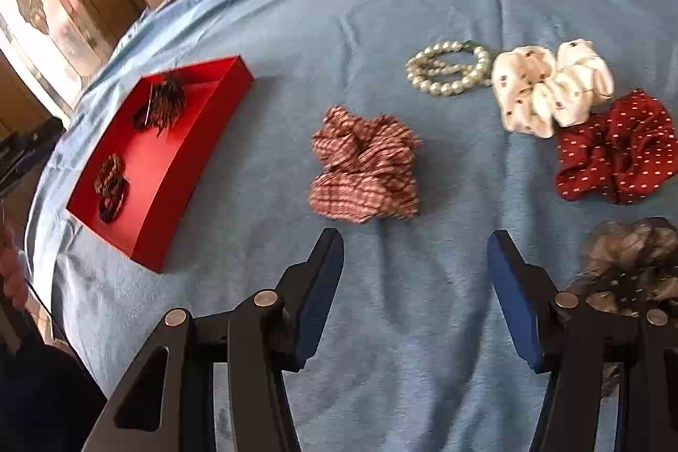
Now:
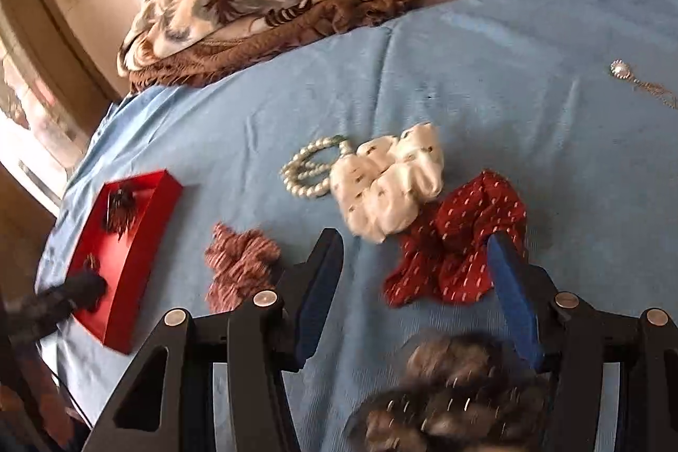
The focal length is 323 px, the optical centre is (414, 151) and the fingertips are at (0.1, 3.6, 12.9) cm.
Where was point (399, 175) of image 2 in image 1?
[578, 74]
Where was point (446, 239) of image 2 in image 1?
[616, 140]
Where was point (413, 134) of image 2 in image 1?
[582, 44]
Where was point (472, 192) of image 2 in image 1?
[633, 103]
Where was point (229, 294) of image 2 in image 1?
[361, 183]
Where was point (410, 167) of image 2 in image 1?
[591, 69]
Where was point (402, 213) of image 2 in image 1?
[583, 109]
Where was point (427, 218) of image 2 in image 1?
[594, 120]
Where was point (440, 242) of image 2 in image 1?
[606, 144]
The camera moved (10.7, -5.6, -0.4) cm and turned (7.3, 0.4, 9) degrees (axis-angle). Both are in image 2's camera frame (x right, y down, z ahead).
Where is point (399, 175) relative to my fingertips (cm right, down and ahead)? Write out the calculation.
Same point in image 1: (578, 74)
Lens distortion: too large to triangulate
Estimated depth ≈ 19.6 cm
Right of the camera = (x − centre x) × depth ÷ focal length = (399 − 414) × 19.6 ÷ 323 = -0.9 cm
Down from the camera = (y − centre y) × depth ÷ focal length = (175 − 151) × 19.6 ÷ 323 = 1.5 cm
From the fingertips = (right, down, depth) − fingertips = (-0.9, 1.5, 19.6) − (0.1, 3.6, 12.9) = (-1.0, -2.1, 6.7) cm
Between the fingers? no
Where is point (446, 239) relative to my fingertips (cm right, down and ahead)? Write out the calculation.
Same point in image 1: (616, 140)
Lens distortion: too large to triangulate
Estimated depth ≈ 18.1 cm
Right of the camera ≈ 1.9 cm
Down from the camera ≈ 5.1 cm
From the fingertips = (right, down, depth) − fingertips = (1.9, 5.1, 18.1) − (0.1, 3.6, 12.9) = (1.8, 1.5, 5.2) cm
Between the fingers? no
